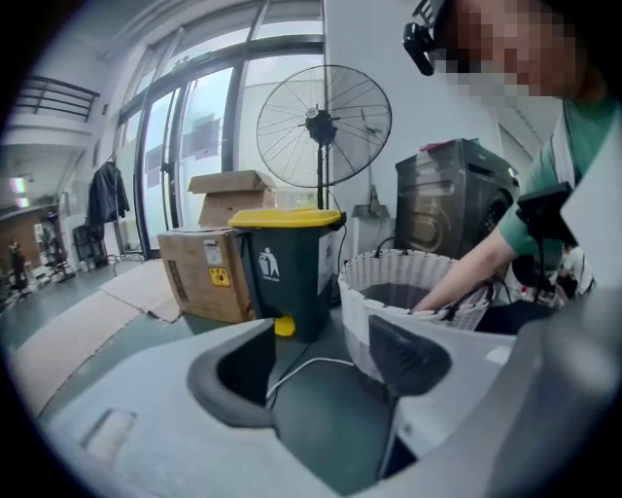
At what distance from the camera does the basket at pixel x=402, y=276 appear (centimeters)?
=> The camera is 51.5 centimeters from the basket at pixel x=402, y=276.
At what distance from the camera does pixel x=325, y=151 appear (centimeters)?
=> The camera is 78.2 centimeters from pixel x=325, y=151.
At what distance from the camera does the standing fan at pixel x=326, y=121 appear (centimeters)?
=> The camera is 65.3 centimeters from the standing fan at pixel x=326, y=121.
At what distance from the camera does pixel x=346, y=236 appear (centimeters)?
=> The camera is 112.4 centimeters from pixel x=346, y=236.
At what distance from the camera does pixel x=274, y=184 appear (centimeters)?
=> The camera is 111.9 centimeters from pixel x=274, y=184.
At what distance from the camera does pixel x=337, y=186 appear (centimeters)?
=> The camera is 102.3 centimeters from pixel x=337, y=186.
